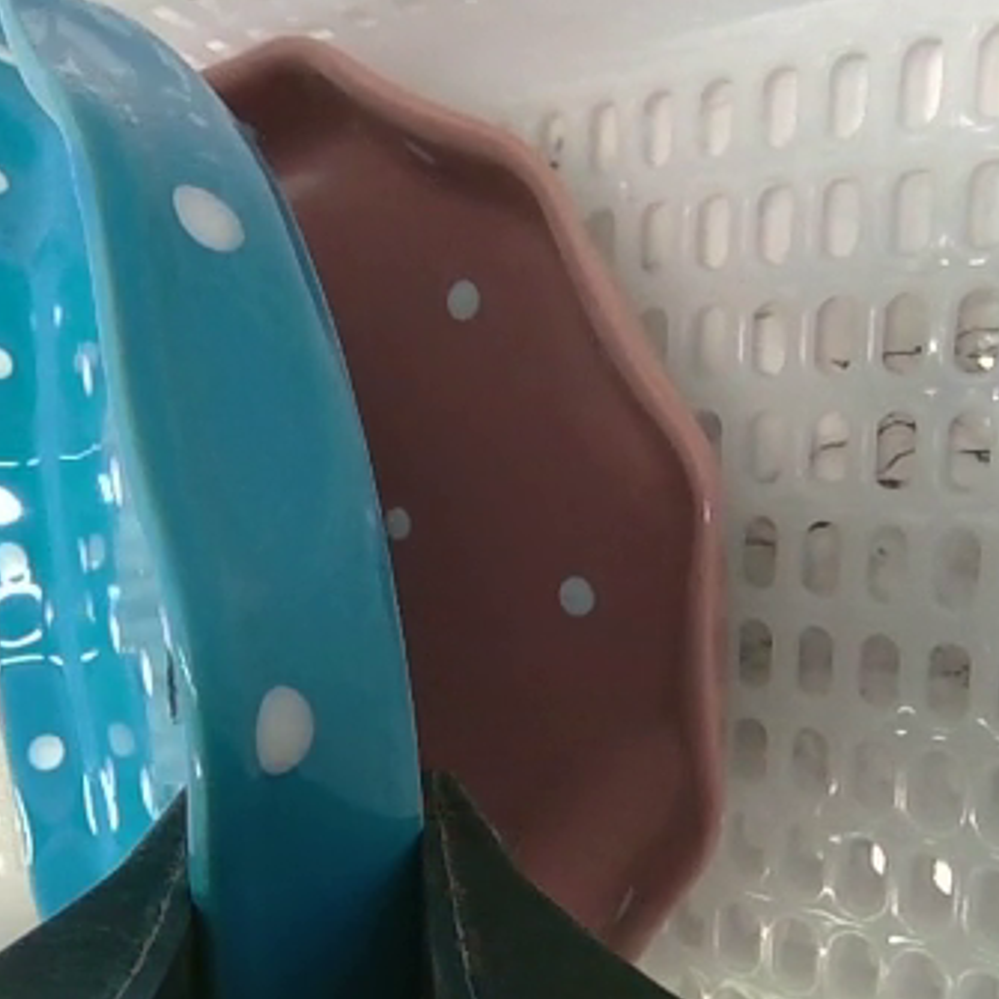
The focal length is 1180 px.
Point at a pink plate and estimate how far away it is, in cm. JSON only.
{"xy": [544, 463], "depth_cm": 17.5}
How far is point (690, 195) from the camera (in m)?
0.177
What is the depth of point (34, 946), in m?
0.091
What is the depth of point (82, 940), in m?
0.092
